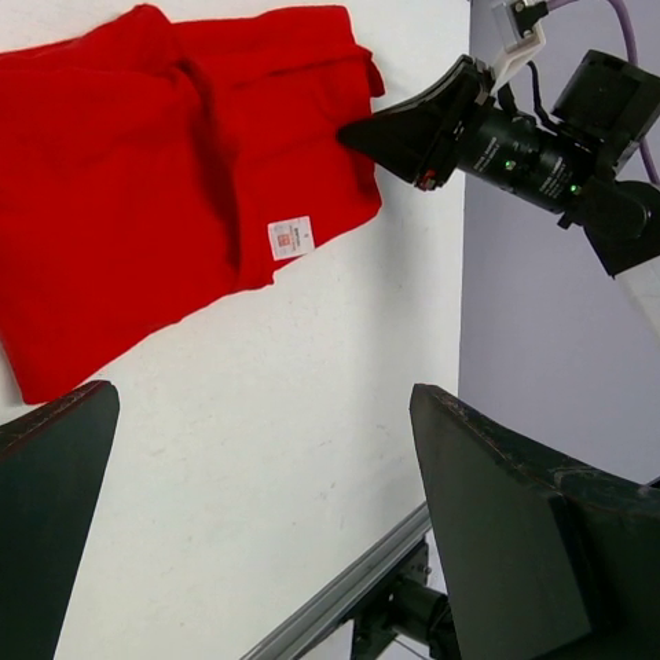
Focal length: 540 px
How far forward of the tool tip is the cloth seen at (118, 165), along the tool axis (millimetres)? Digits only.
153
Relative to the hand, does the cloth fall on the left or right?
left
